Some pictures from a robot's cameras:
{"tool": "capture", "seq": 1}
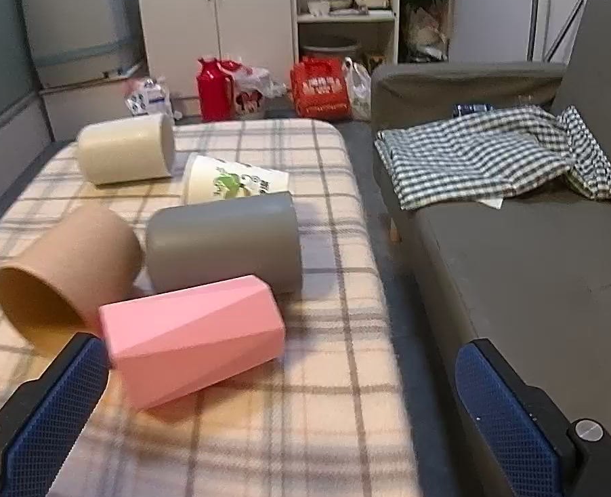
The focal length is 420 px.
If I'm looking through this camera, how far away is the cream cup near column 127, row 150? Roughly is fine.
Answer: Approx. 39 centimeters.
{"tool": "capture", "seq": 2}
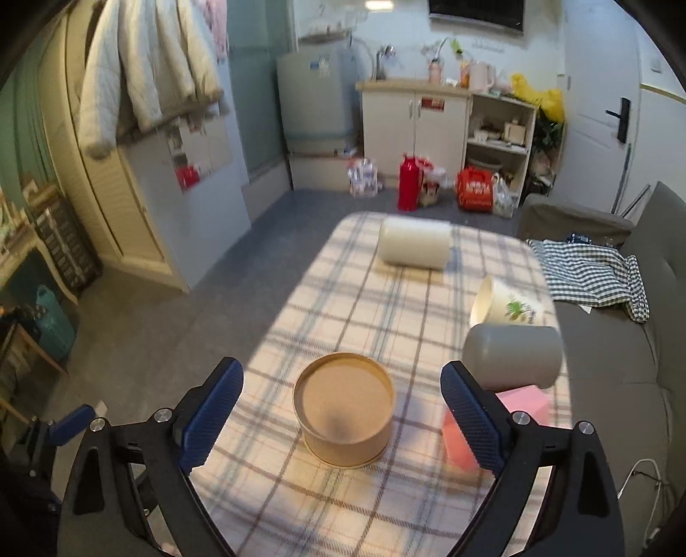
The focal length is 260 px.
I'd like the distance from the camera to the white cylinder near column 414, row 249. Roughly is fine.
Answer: Approx. 36 centimeters.
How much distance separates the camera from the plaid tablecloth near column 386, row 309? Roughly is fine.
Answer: Approx. 34 centimeters.
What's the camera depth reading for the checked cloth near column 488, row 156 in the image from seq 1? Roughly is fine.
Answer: Approx. 78 centimeters.
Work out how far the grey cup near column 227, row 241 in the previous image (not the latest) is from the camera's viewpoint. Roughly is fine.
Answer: Approx. 26 centimeters.
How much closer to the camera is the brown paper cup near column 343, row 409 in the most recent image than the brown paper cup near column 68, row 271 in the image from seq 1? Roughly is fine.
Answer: 5 centimeters.
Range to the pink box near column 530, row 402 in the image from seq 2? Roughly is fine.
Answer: Approx. 17 centimeters.
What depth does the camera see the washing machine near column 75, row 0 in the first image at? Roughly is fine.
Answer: Approx. 137 centimeters.
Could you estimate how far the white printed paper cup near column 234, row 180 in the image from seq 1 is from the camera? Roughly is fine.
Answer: Approx. 32 centimeters.
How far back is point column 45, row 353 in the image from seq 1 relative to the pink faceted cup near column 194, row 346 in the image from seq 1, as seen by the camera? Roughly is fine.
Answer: Approx. 4 centimeters.
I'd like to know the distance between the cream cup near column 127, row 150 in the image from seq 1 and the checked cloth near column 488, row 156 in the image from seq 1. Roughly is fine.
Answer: Approx. 69 centimeters.
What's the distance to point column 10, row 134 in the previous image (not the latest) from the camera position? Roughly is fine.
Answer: Approx. 144 centimeters.
